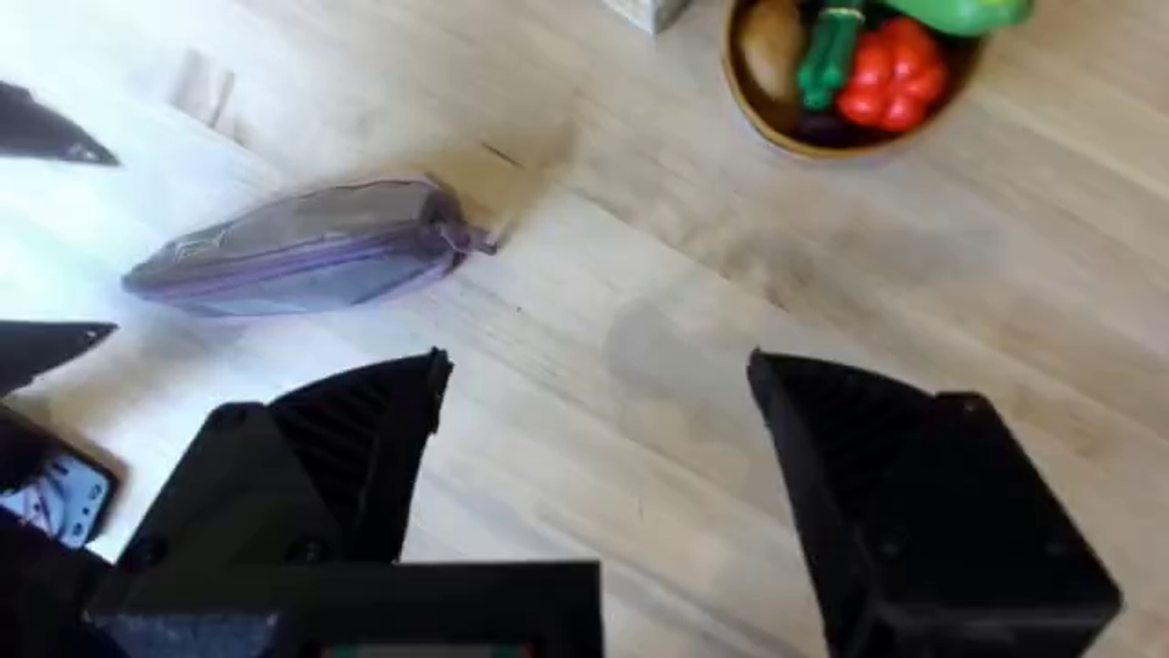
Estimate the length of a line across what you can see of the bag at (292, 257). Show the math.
Actual size ≈ 22.3 cm
Edge pixels: (136, 294), (463, 217)
Apparent size = √((463 - 136)² + (294 - 217)²) = 336 px
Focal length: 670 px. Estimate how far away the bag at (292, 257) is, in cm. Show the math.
Distance from the camera = focal length · actual size / apparent size = 670 · 22.3 / 336 = 44.5 cm
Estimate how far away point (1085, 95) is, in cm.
43.8
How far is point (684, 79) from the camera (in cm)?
46.7
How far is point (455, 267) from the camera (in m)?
0.500
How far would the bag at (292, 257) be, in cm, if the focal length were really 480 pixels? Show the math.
Distance from the camera = focal length · actual size / apparent size = 480 · 22.3 / 336 = 31.9 cm
